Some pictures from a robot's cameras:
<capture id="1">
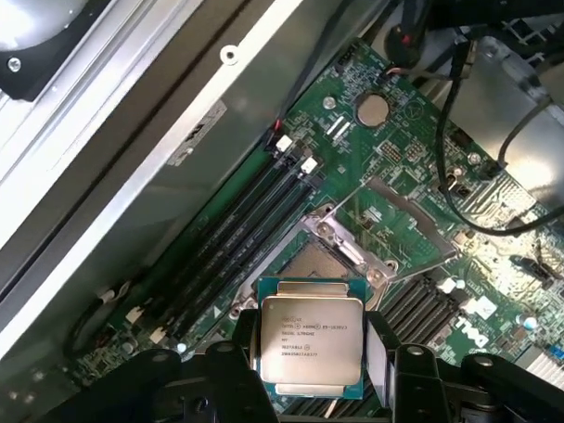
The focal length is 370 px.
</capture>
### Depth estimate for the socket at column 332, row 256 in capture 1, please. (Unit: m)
Somewhere near 0.242 m.

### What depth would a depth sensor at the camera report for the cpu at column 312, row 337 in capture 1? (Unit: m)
I'd estimate 0.135 m.

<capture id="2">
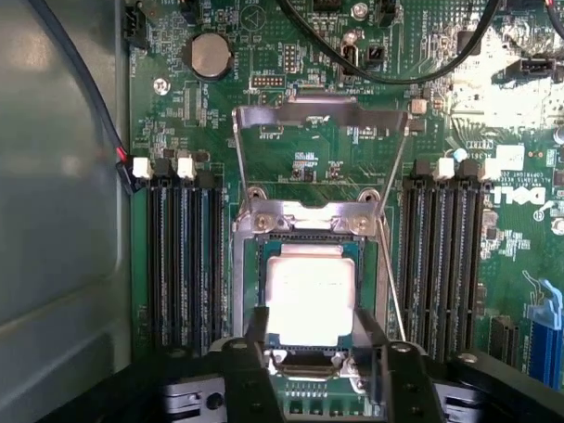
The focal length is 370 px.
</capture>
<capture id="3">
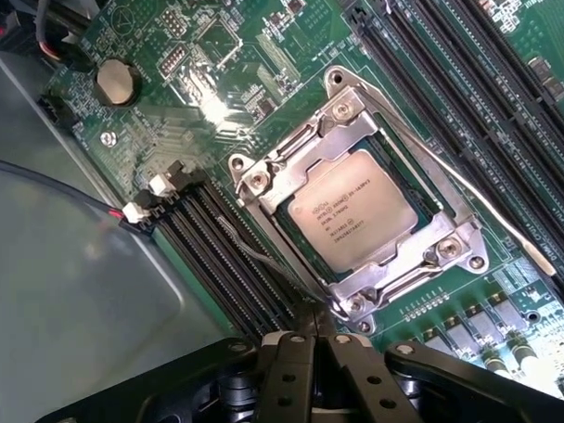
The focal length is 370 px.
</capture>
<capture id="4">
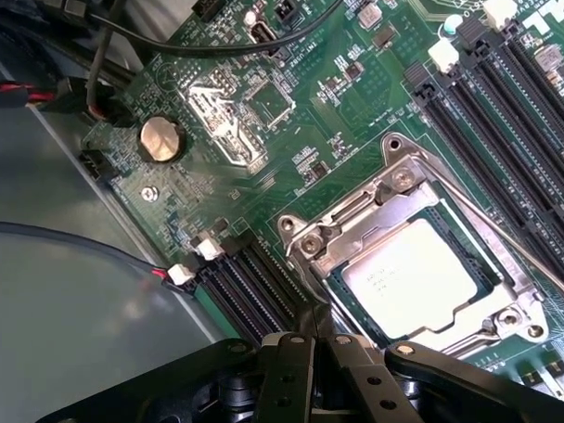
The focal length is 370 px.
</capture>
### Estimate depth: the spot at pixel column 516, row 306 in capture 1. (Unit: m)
Close to 0.244 m.

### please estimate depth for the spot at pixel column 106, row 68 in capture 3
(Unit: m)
The spot at pixel column 106, row 68 in capture 3 sits about 0.172 m away.

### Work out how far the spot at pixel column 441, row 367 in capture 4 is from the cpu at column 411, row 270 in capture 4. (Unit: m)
Close to 0.056 m.

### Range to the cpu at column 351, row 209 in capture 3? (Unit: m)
Depth: 0.152 m.

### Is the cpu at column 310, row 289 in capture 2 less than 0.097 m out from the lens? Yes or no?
No.

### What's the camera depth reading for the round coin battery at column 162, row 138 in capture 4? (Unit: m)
The camera is 0.168 m from the round coin battery at column 162, row 138 in capture 4.

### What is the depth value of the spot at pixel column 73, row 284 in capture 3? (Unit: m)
Approximately 0.143 m.

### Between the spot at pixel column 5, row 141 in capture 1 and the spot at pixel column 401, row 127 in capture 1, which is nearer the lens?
The nearer one is the spot at pixel column 401, row 127 in capture 1.

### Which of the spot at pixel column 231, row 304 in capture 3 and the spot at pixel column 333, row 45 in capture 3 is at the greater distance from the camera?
I'd go with the spot at pixel column 231, row 304 in capture 3.

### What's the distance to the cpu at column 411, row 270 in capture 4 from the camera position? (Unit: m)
Maybe 0.147 m.

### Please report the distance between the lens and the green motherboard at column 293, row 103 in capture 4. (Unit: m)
0.154 m.

